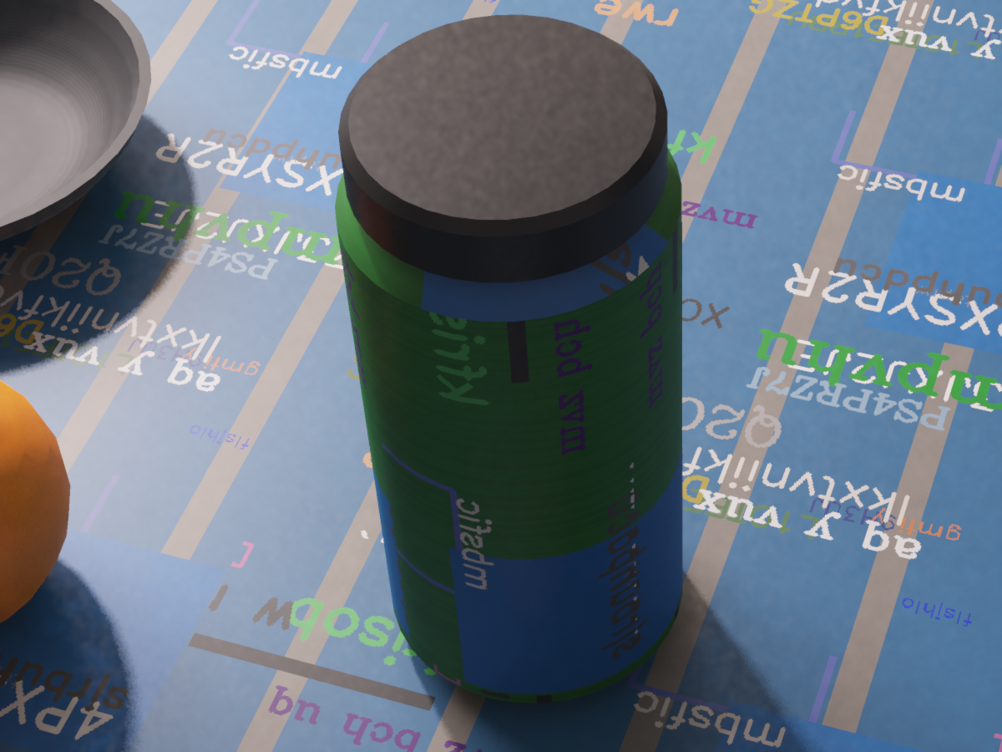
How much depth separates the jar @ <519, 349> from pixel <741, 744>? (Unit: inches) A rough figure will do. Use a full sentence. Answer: The additional distance from the camera to pixel <741, 744>, beyond the jar @ <519, 349>, is 3 inches.
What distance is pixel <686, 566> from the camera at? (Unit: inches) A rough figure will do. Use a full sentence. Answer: Along the camera's viewing axis, pixel <686, 566> is 21 inches out.
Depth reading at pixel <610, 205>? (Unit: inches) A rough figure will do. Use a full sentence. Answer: The depth of pixel <610, 205> is 16 inches.
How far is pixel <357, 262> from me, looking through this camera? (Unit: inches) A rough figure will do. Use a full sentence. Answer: Relative to the camera, pixel <357, 262> sits at a depth of 17 inches.
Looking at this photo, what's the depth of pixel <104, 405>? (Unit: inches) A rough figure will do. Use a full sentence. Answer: In camera coordinates, pixel <104, 405> has a depth of 23 inches.
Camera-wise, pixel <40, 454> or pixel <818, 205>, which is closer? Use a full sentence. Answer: Pixel <40, 454> and pixel <818, 205> differ in depth, and the closer of them is pixel <40, 454>.
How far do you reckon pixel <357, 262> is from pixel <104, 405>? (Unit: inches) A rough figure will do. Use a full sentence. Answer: The distance separating pixel <357, 262> and pixel <104, 405> is roughly 6 inches.
